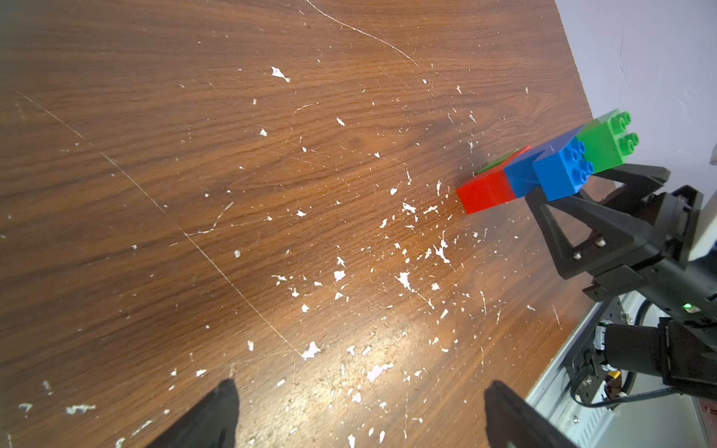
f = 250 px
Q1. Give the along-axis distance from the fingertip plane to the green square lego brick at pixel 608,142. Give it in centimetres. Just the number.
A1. 13.0

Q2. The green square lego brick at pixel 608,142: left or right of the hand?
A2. right

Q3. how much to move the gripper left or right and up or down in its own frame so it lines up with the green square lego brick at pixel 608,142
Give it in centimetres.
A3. 18.4 to the right, 6.1 up

